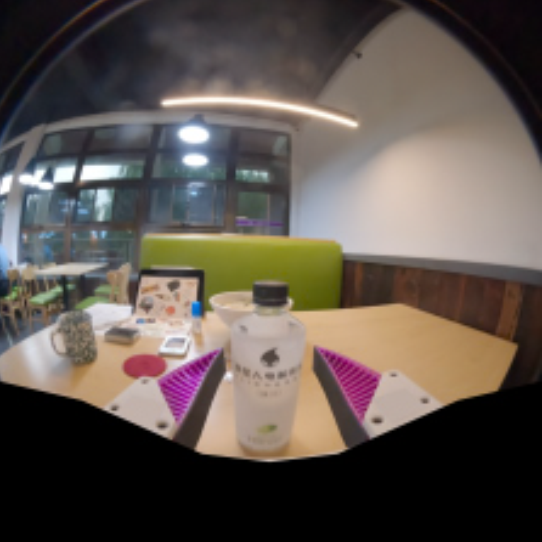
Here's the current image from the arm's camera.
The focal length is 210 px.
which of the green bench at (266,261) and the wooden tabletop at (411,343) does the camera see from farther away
green bench
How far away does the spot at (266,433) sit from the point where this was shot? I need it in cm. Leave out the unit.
16
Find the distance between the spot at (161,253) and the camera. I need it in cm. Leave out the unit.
111
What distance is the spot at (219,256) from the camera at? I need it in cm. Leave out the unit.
115
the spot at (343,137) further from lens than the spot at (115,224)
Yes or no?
No
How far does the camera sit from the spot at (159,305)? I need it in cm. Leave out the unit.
61
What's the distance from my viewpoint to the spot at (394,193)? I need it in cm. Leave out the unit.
114
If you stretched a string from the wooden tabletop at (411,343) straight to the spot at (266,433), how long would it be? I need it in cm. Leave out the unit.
47
